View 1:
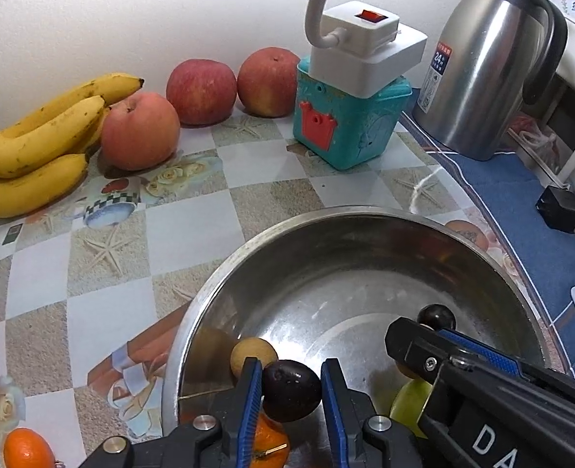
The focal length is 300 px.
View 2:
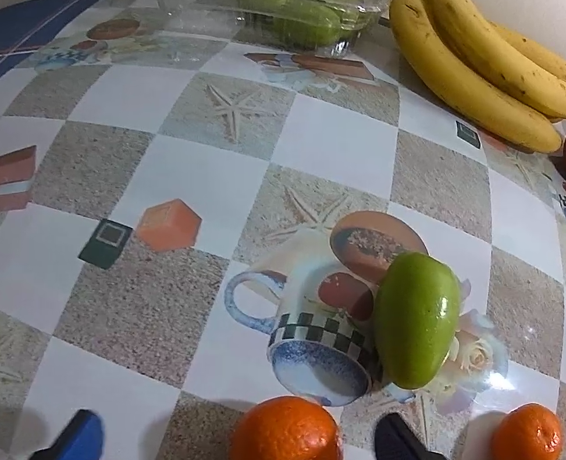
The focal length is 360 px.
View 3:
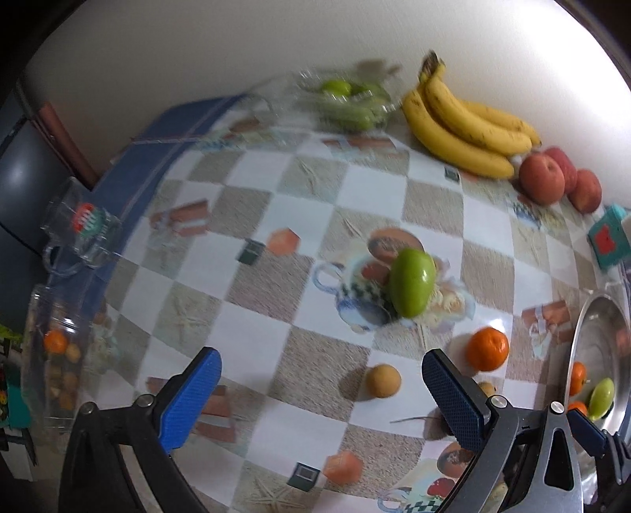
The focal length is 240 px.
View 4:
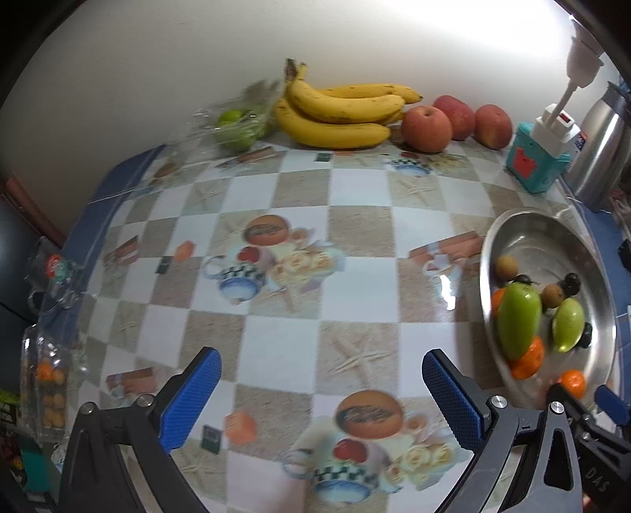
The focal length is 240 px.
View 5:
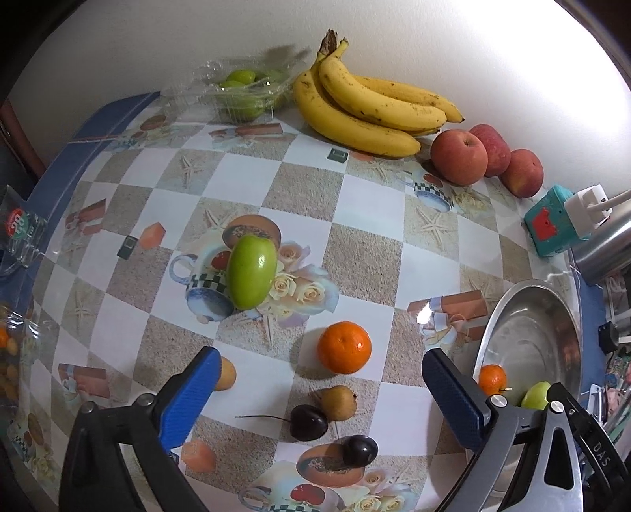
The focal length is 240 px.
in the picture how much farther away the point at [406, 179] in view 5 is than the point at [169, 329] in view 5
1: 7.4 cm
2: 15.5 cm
1

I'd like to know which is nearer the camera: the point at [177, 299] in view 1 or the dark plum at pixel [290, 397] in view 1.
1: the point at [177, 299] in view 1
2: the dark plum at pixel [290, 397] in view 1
2

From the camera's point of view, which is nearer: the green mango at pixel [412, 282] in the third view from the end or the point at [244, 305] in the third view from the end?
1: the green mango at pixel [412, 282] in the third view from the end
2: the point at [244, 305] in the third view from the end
1

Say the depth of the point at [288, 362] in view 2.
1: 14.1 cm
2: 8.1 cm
1

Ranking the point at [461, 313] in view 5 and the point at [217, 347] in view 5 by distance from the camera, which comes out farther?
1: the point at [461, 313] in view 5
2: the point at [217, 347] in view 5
1

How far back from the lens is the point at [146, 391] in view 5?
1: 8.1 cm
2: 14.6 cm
2

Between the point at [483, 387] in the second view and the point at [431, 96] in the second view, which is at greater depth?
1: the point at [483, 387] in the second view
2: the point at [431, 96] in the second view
2

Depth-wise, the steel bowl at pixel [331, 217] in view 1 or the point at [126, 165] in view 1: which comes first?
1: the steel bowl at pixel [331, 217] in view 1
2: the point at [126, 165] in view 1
1

